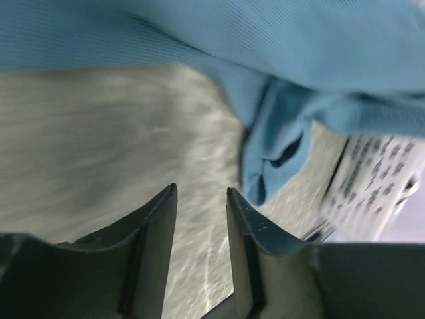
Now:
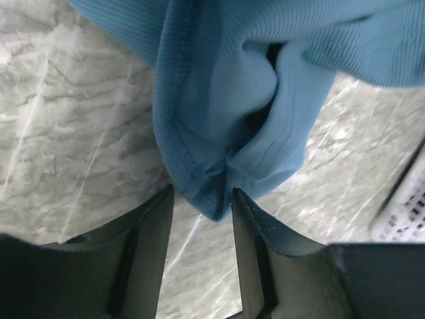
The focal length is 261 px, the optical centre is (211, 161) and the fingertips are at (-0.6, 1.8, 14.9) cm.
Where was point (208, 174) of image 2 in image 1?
[254, 177]
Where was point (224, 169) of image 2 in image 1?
[261, 175]
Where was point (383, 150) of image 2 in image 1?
[325, 155]
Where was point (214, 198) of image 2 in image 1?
[257, 191]
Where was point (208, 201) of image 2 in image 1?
[254, 193]
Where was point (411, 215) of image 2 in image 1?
[345, 193]
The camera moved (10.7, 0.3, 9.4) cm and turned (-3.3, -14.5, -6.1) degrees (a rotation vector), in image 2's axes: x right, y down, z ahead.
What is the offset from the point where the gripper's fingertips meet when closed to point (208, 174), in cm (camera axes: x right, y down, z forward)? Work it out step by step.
Same point in image 1: (254, 177)
Lens distortion: small
Corrected for the turn = (254, 177) rotated by (3.3, 14.5, 6.1) degrees = (325, 171)
Disparity in x = 325 - 208 = 117 px
Pixels from centre = 325 - 211 = 114 px
Depth = (focal length · move right - pixels from centre · move ahead) / disparity = (261 · 10.7 - 114 · 9.4) / 117 = (2792.7 - 1071.6) / 117 = 1721.1 / 117 = 14.7 cm
Right of the camera = (x - centre x) · depth / focal length = (208 - 211) · 14.7 / 261 = -0.2 cm
Down from the camera = (y - centre y) · depth / focal length = (174 - 161) · 14.7 / 261 = 0.7 cm
From the fingertips = (right, down, depth) - fingertips = (-0.2, 0.7, 14.7) - (-0.6, 1.8, 14.9) = (0.4, -1.1, -0.2) cm
If I closed now, would that point be between the fingertips? maybe
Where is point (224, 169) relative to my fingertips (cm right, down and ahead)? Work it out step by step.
Same point in image 1: (261, 175)
Lens distortion: small
Corrected for the turn = (261, 175) rotated by (3.3, 14.5, 6.1) degrees = (333, 170)
Disparity in x = 333 - 224 = 109 px
Pixels from centre = 333 - 211 = 122 px
Depth = (focal length · move right - pixels from centre · move ahead) / disparity = (261 · 10.7 - 122 · 9.4) / 109 = (2792.7 - 1146.8) / 109 = 1645.9 / 109 = 15.1 cm
Right of the camera = (x - centre x) · depth / focal length = (224 - 211) · 15.1 / 261 = 0.8 cm
Down from the camera = (y - centre y) · depth / focal length = (169 - 161) · 15.1 / 261 = 0.5 cm
From the fingertips = (right, down, depth) - fingertips = (0.8, 0.5, 15.1) - (-0.6, 1.8, 14.9) = (1.4, -1.3, 0.2) cm
If I closed now, would that point be between the fingertips? maybe
